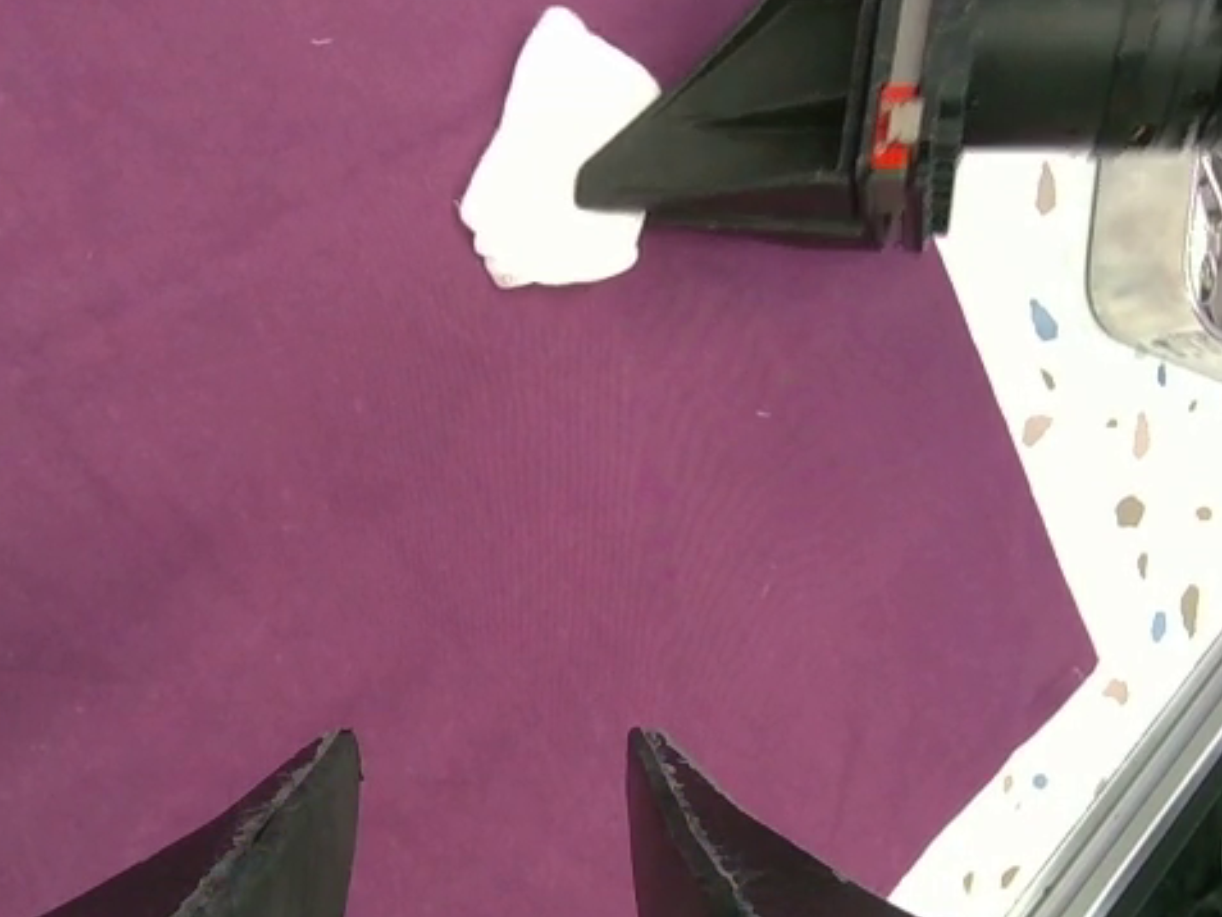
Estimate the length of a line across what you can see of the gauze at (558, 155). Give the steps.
True size ≈ 8.0 cm
Edges: (541, 283), (577, 16)
Size in the image = √((577 − 541)² + (283 − 16)²) = 269 px
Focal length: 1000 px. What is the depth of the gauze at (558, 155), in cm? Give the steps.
Depth = focal length × true size ÷ size in the image = 1000 × 8.0 ÷ 269 = 29.7 cm
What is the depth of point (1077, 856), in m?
0.435
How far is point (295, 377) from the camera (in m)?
0.261
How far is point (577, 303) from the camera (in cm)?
30.0
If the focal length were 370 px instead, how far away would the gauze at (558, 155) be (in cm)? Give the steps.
Depth = focal length × true size ÷ size in the image = 370 × 8.0 ÷ 269 = 11.0 cm
